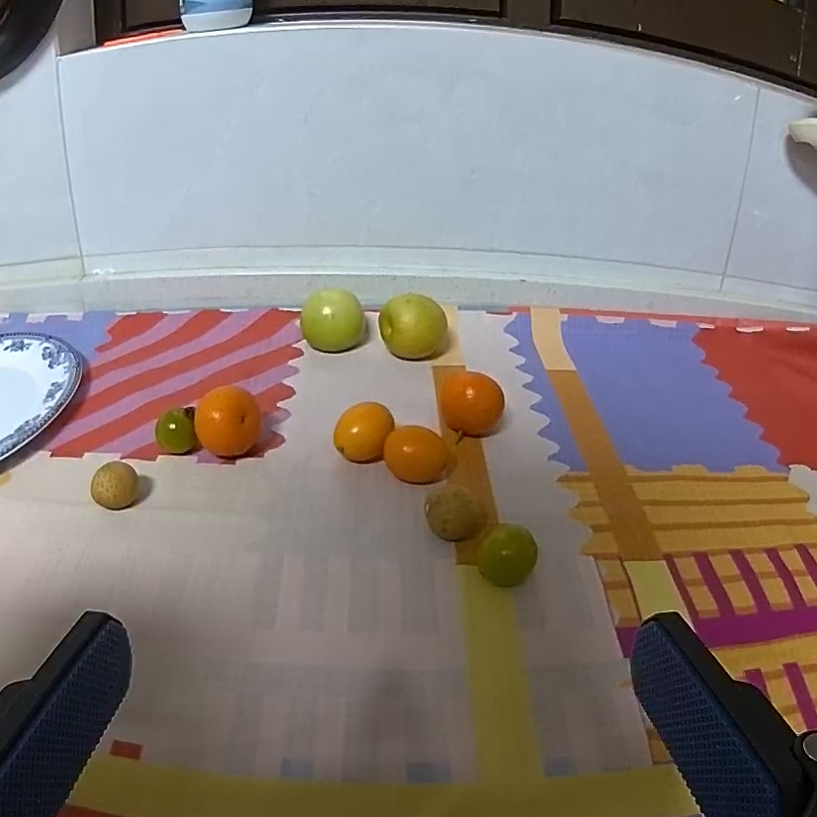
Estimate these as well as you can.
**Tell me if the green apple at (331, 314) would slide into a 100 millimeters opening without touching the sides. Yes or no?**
Yes

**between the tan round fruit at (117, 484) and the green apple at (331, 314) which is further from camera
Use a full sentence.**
Out of the tan round fruit at (117, 484) and the green apple at (331, 314), the one further from the camera is the green apple.

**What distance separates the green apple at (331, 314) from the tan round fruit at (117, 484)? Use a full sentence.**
The distance from the green apple at (331, 314) to the tan round fruit at (117, 484) is 20.8 centimeters.

